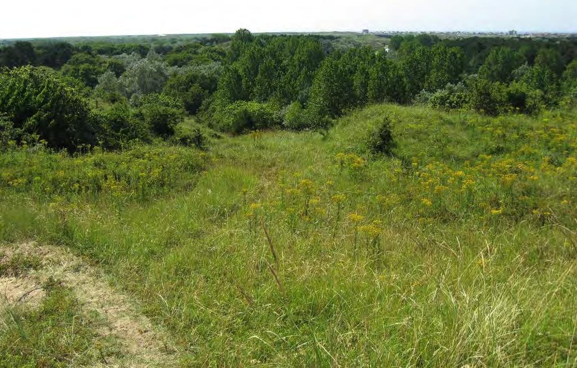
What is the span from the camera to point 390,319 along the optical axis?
2574 mm

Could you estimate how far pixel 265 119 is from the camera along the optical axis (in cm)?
2342

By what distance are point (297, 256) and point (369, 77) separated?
1014 inches

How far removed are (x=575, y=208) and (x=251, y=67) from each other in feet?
126

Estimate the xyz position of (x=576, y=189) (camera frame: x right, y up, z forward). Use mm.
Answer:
(4064, -79, 5742)

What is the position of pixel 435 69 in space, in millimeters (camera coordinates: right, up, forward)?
(13139, 10199, 36312)

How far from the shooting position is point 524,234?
14.2ft

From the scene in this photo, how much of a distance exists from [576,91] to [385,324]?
17064 millimetres

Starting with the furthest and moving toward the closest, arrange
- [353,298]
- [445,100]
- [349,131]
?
[445,100] > [349,131] > [353,298]

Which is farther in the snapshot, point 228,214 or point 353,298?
point 228,214

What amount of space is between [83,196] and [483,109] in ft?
35.9

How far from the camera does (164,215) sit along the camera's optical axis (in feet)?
16.5

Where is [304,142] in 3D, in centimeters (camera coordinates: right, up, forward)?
(48, 123, 1221)

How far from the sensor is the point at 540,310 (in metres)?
2.46

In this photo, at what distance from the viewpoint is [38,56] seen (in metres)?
55.5

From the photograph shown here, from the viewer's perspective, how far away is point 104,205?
5383mm

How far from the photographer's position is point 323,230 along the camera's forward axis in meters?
4.52

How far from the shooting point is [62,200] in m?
5.38

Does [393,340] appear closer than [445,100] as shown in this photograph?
Yes

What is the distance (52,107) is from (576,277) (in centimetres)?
1134

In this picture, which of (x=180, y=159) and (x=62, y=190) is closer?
(x=62, y=190)

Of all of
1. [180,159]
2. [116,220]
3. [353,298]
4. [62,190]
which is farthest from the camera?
[180,159]

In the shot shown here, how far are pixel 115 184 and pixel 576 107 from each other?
1196cm
